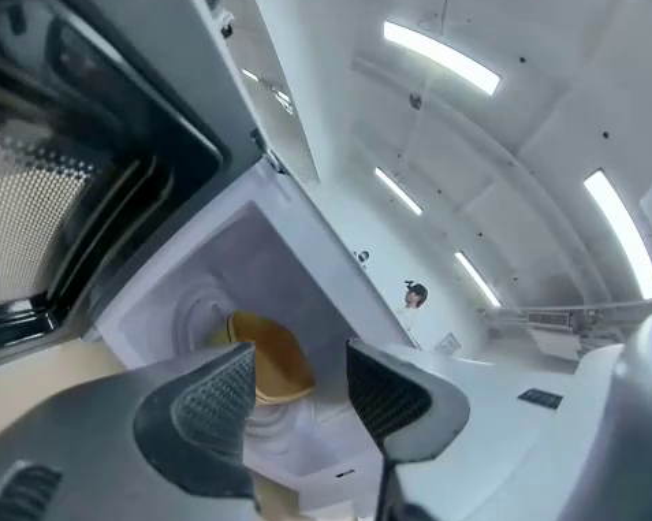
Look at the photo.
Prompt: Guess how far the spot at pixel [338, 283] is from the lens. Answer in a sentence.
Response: From where the picture was taken, the spot at pixel [338, 283] is about 15 cm away.

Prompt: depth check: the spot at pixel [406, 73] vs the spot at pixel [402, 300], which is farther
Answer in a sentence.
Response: Checking the spot at pixel [406, 73] against the spot at pixel [402, 300], the farther from the camera turns out to be the spot at pixel [402, 300].

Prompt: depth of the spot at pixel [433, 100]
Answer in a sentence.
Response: The estimated depth of the spot at pixel [433, 100] from the camera is 213 cm.

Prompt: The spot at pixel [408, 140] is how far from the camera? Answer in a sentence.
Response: The distance from the camera to the spot at pixel [408, 140] comes out to 309 cm.

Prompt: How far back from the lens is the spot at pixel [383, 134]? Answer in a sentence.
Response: Relative to the camera, the spot at pixel [383, 134] sits at a depth of 354 cm.

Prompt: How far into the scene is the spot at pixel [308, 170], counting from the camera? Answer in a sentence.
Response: Judging by eye, the spot at pixel [308, 170] is 471 cm from the camera.

